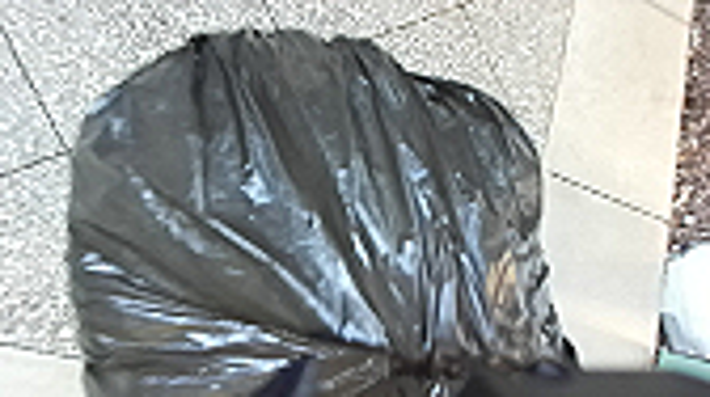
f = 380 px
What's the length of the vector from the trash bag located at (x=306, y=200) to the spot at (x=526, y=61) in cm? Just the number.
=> 126.9
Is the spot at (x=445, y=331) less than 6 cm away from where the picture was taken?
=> No
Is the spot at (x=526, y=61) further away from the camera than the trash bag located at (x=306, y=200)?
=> Yes
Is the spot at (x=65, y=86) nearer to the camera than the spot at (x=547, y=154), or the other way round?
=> spot at (x=65, y=86)
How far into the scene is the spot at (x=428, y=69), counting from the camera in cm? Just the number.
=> 100.5
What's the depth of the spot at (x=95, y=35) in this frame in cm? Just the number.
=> 80.3
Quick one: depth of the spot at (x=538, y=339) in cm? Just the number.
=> 17.4
